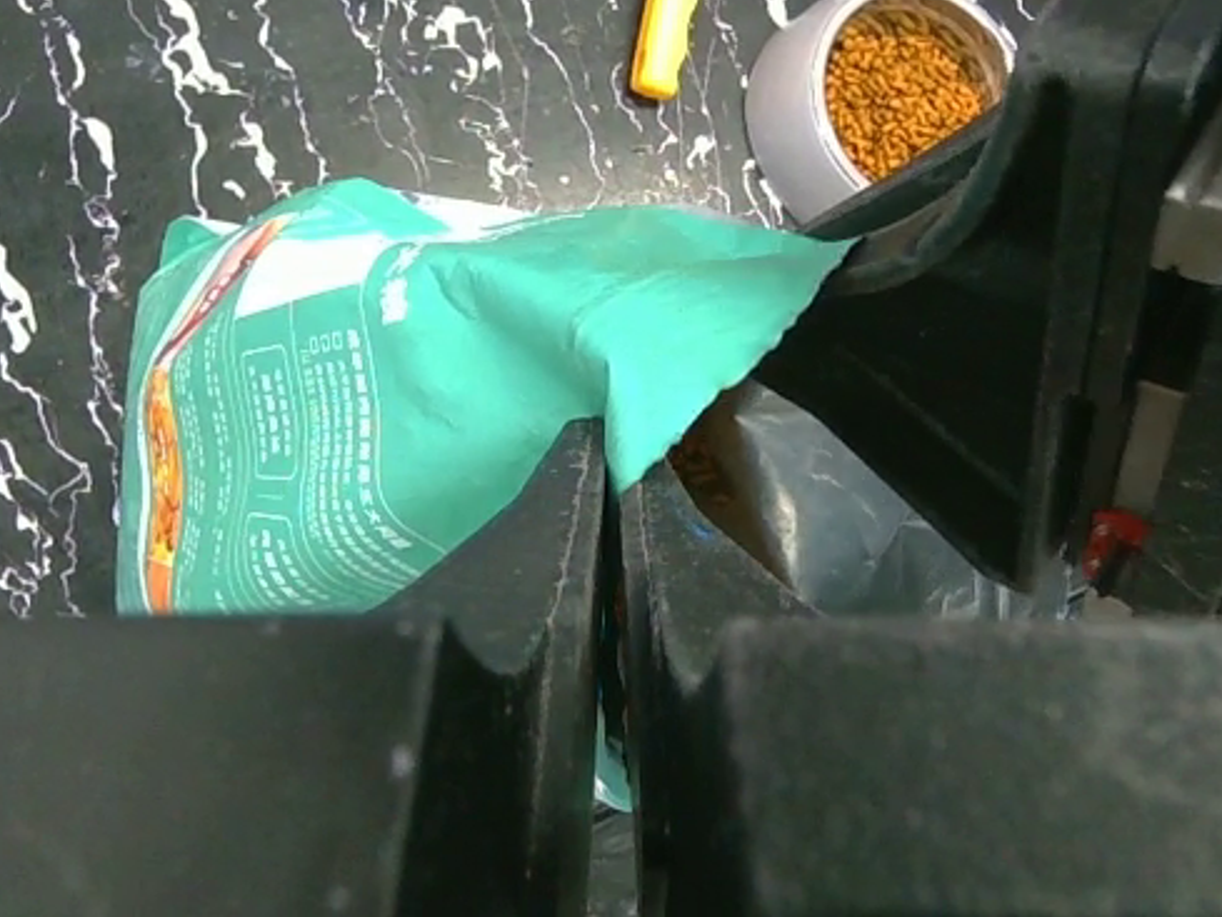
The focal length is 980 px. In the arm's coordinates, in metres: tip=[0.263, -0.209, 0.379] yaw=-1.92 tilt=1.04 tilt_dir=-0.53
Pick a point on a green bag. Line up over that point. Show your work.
Green bag: at (361, 363)
Spot straight below the gripper: (397, 457)
Offset right in the picture ~ -0.035 m
Offset up in the picture ~ 0.017 m
Picture right, in the arm's axes = (cos(yaw), sin(yaw)) = (cos(-1.92), sin(-1.92)) = (-0.342, -0.940)
Picture up, in the arm's axes = (-sin(yaw), cos(yaw)) = (0.940, -0.342)
Move = offset right * picture right + offset up * picture up = -0.035 * (-0.342, -0.940) + 0.017 * (0.940, -0.342) = (0.028, 0.027) m
Goal = tip + move = (0.263, -0.209) + (0.028, 0.027) = (0.291, -0.182) m
Length of the move = sqrt(0.028**2 + 0.027**2) = 0.039 m
Lined up already (within 0.02 m)? 0.039 >= 0.02, so no
